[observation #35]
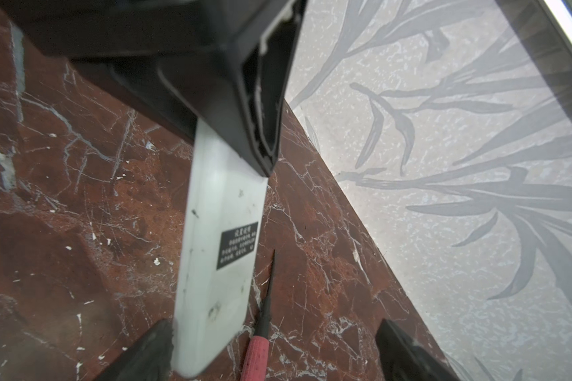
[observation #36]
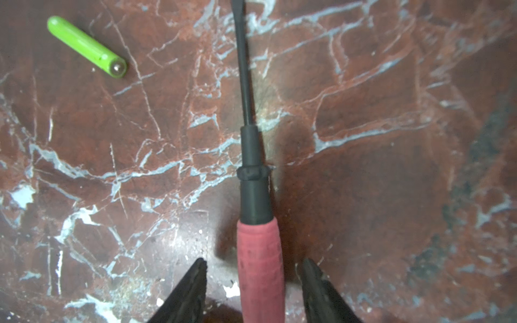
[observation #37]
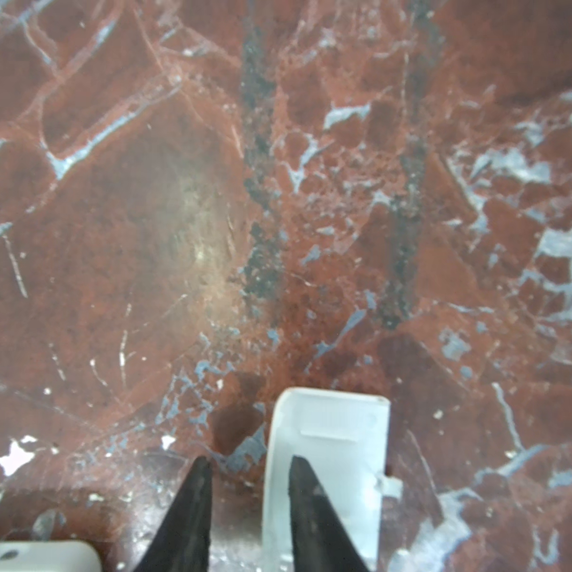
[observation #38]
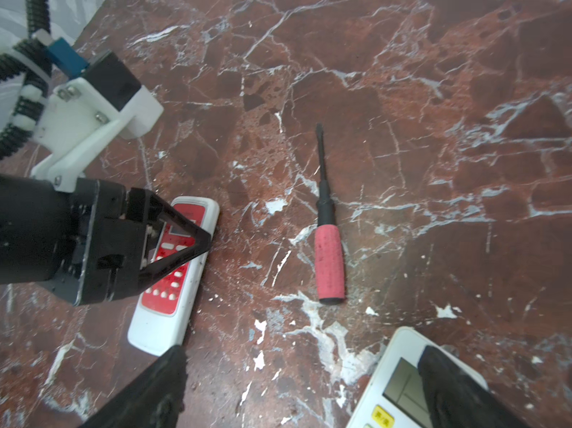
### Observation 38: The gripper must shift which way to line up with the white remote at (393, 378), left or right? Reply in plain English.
It's right for the white remote at (393, 378).

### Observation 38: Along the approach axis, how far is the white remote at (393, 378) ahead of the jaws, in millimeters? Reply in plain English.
31 mm along the approach axis.

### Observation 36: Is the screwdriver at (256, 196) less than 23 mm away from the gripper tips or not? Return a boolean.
false

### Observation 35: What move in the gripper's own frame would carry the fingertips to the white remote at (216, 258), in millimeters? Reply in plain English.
Shift 23 mm to the left, 21 mm up and 17 mm forward.

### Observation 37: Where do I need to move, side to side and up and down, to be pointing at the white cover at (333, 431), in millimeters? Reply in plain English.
Move the gripper 28 mm to the right and 7 mm up.

